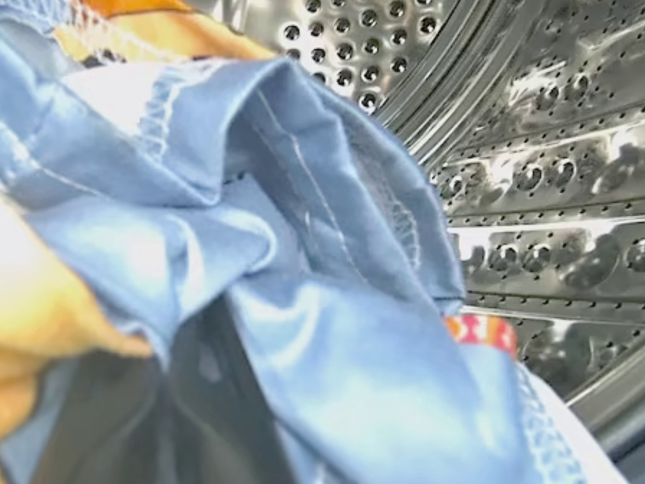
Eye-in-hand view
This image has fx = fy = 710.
Question: How far off is pixel <519, 212> from whoever took this picture?
Answer: About 36.9 cm.

Question: Find the distance between pixel <281, 28> and the camera.
Answer: About 40.2 cm.

Question: Is pixel <455, 139> in front of pixel <575, 136>, as seen from the camera?
Answer: No.

Question: Need depth of pixel <436, 68> from the camera.
Answer: About 43.8 cm.

Question: How far from the camera would you say pixel <539, 147> is?
Answer: About 37.6 cm.

Question: What's the distance between pixel <436, 68> and pixel <539, 147>?
Answer: About 9.2 cm.

Question: Estimate the distance between the camera and pixel <459, 149>.
Answer: About 42.4 cm.

